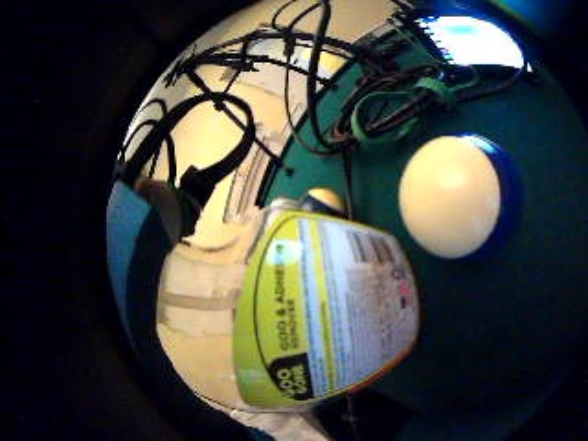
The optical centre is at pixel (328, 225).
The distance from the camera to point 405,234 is 10.1 cm.
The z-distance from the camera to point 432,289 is 7.4 cm.
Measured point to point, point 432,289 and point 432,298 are 0.6 cm apart.
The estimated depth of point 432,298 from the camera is 7.2 cm.
